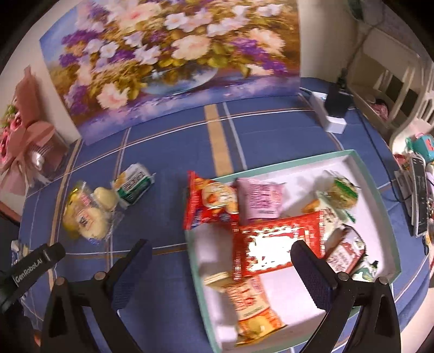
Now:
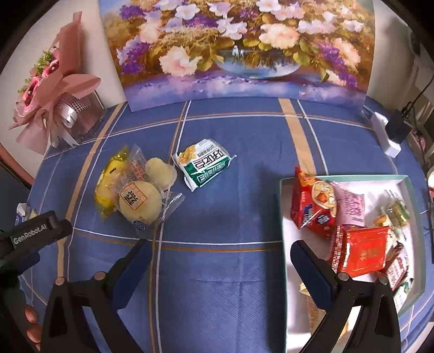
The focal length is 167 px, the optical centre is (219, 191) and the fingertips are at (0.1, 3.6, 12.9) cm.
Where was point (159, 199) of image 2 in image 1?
[104, 219]
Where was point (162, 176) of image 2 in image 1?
[106, 201]
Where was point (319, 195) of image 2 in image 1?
[208, 196]
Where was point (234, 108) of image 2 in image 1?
[164, 126]
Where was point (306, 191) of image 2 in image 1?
[199, 195]
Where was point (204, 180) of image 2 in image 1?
[134, 198]
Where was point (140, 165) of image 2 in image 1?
[87, 196]
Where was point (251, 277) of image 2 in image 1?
[176, 274]
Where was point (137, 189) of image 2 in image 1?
[87, 214]
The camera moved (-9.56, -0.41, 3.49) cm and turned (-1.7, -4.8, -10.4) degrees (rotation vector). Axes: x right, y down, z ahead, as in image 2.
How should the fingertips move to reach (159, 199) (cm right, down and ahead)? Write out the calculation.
In image 1: (104, 219)
Lens distortion: too large to triangulate
Estimated depth ≈ 19.8 cm
Right of the camera ≈ -7.5 cm
Down from the camera ≈ 1.0 cm
From the fingertips = (right, down, depth) − fingertips = (-7.5, 1.0, 19.8) − (0.1, 3.6, 12.9) = (-7.6, -2.6, 6.9) cm
Between the fingers? no
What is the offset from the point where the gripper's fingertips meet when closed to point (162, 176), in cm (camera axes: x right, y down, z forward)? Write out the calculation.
In image 1: (106, 201)
Lens distortion: too large to triangulate
Estimated depth ≈ 22.1 cm
Right of the camera ≈ -7.9 cm
Down from the camera ≈ -2.0 cm
From the fingertips = (right, down, depth) − fingertips = (-7.9, -2.0, 22.1) − (0.1, 3.6, 12.9) = (-8.0, -5.6, 9.2) cm
Between the fingers? no
